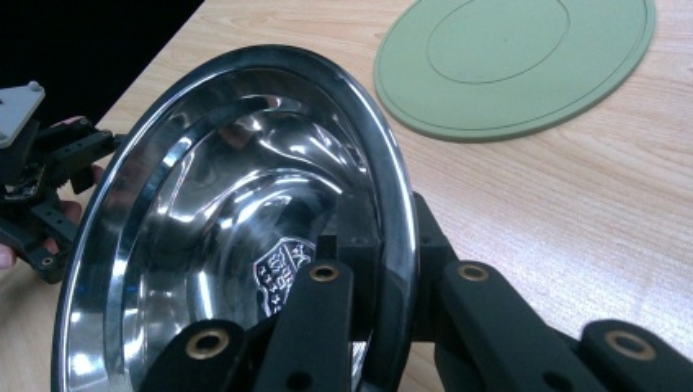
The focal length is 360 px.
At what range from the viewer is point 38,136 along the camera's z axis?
274 millimetres

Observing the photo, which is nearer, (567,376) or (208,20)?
(567,376)

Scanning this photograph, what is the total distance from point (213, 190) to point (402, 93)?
0.142 metres

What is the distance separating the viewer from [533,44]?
0.209 metres

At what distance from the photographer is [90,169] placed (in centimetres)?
30.9

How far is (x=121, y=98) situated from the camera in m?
0.444

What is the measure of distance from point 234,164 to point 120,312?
0.236 feet

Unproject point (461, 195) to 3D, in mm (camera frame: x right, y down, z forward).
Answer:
(61, 0, 188)

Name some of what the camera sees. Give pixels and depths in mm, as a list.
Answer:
- green mat (515,66): 207 mm

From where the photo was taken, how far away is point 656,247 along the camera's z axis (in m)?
0.141

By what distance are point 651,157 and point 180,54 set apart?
1.520 feet

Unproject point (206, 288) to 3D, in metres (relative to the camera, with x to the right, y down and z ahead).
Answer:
(-0.059, 0.040, 0.151)

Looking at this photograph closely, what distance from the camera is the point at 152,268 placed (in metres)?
0.148

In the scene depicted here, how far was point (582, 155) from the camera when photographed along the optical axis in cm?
17.1

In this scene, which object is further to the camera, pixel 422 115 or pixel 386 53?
pixel 386 53

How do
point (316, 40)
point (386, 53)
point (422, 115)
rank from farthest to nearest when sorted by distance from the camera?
1. point (316, 40)
2. point (386, 53)
3. point (422, 115)

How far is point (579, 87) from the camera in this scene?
0.602 ft

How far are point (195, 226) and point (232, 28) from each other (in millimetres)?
329
